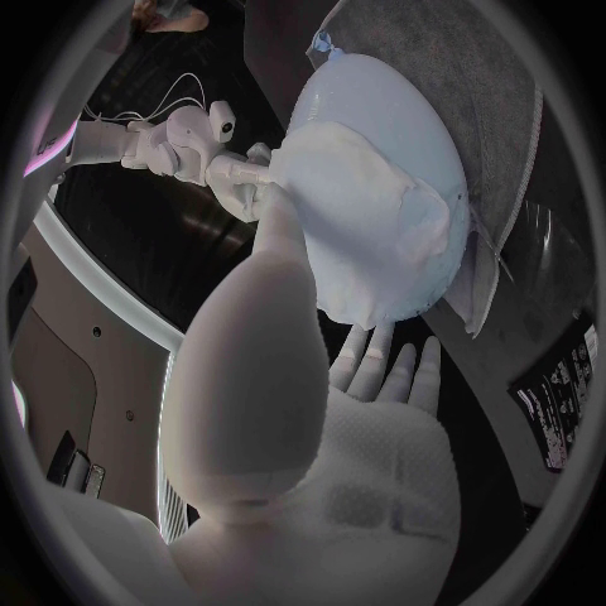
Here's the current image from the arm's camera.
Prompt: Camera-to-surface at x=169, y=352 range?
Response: about 4.2 feet

